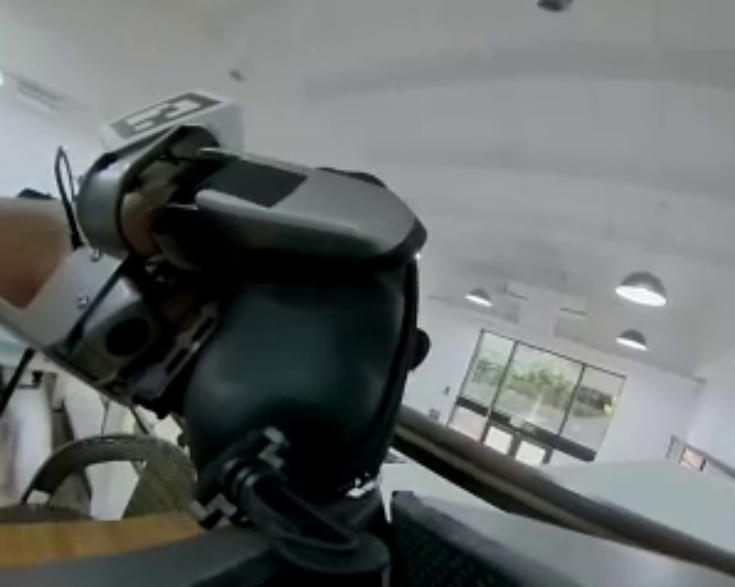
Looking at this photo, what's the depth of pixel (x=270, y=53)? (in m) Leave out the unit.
3.69
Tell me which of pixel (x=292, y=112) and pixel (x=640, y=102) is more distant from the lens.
pixel (x=292, y=112)
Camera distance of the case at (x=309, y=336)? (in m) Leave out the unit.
0.12
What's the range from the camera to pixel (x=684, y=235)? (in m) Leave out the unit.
3.49
